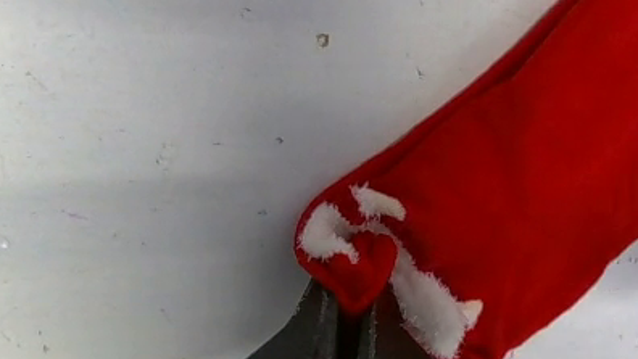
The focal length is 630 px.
[request] Quick check: fingertips to the red sock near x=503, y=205, along the approach axis, how far, in cm?
[reply] 2.6 cm
[request] Would the tool's pointing direction hit within 2 cm of the red sock? (yes/no)
[reply] no
